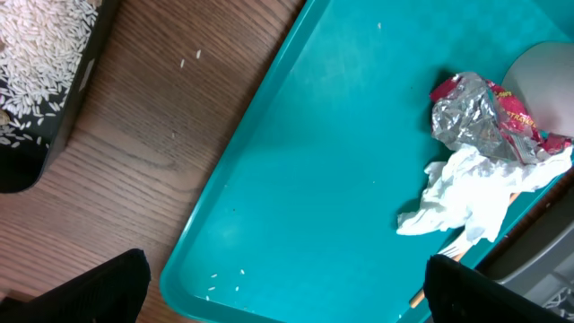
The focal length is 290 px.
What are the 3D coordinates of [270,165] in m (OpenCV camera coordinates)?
(-0.016, 0.003, 0.254)

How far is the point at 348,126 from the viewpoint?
0.25 m

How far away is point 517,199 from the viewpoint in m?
0.30

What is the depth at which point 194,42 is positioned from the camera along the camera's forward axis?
210mm

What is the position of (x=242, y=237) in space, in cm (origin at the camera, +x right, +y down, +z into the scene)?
(-4.4, 7.2, 28.0)

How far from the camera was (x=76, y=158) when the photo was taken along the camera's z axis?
0.23 metres

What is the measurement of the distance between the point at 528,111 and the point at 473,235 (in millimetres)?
126

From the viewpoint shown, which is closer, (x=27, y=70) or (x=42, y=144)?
(x=27, y=70)

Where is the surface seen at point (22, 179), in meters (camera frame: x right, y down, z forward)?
(-0.188, 0.012, 0.204)

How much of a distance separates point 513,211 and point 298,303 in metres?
0.25

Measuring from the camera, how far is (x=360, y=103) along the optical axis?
24.3 cm

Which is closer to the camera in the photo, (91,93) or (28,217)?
(91,93)

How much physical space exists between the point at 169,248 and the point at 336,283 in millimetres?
180

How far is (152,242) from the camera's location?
27.3 centimetres

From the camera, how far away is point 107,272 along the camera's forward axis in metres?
0.07

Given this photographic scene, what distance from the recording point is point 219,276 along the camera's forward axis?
294 millimetres

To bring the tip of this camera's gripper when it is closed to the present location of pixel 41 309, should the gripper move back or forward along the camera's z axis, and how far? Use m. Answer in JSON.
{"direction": "back", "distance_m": 0.038}

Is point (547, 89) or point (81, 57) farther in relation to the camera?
point (547, 89)

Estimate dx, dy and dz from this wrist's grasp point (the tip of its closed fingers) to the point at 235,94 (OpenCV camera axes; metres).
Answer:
(-0.041, -0.087, 0.134)

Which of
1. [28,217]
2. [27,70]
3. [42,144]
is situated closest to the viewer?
[27,70]

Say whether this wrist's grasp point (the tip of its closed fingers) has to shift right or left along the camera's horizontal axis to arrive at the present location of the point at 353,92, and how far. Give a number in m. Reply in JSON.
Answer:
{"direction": "right", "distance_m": 0.055}

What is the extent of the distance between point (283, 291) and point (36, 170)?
0.25 metres

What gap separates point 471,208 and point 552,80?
0.12 meters

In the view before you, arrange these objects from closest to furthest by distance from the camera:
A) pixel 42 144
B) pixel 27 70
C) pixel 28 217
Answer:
pixel 27 70
pixel 42 144
pixel 28 217

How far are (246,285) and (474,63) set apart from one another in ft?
0.98

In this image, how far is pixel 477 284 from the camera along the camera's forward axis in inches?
2.82

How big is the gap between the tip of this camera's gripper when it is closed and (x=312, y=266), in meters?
0.23
